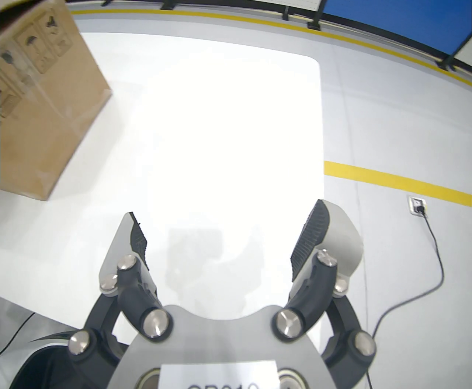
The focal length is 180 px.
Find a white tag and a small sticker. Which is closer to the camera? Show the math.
White tag: at (259, 374), depth ≈ 4.5 cm
Small sticker: at (61, 35), depth ≈ 20.4 cm
Depths: 4.5 < 20.4
Answer: white tag
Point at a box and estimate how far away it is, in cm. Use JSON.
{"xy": [54, 89], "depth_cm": 22.4}
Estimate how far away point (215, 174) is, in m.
0.270
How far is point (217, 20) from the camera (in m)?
1.572
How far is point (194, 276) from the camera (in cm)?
21.7
